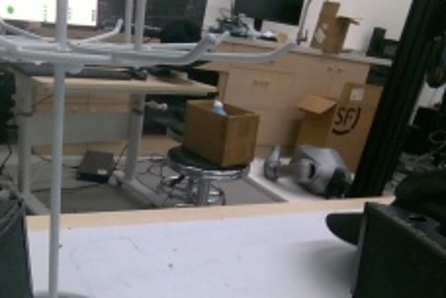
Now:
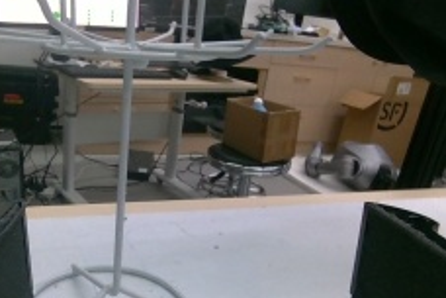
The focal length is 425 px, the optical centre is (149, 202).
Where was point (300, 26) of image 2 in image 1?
[259, 30]
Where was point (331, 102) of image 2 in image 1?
[289, 107]
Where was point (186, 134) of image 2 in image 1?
[147, 135]
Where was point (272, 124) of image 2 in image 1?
[232, 128]
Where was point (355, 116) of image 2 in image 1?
[311, 120]
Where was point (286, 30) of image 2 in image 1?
[245, 34]
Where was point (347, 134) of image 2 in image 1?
[303, 137]
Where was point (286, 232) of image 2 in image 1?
[244, 246]
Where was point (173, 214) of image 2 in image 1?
[125, 228]
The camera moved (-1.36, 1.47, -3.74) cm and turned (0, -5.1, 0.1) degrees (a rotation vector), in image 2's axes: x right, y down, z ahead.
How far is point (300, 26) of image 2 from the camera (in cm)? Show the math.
In image 1: (259, 30)
Lens distortion: small
Corrected for the turn = (259, 30) rotated by (0, 5.1, -0.1) degrees = (300, 25)
Parallax in y = 25 − 26 = -1 px, too small to triangulate
Depth ≈ 304.8 cm
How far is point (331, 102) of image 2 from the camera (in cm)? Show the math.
In image 1: (289, 107)
Lens distortion: small
Corrected for the turn = (289, 107) rotated by (0, 5.1, -0.1) degrees = (332, 103)
Parallax in x = 332 − 331 = 1 px, too small to triangulate
Depth ≈ 296.9 cm
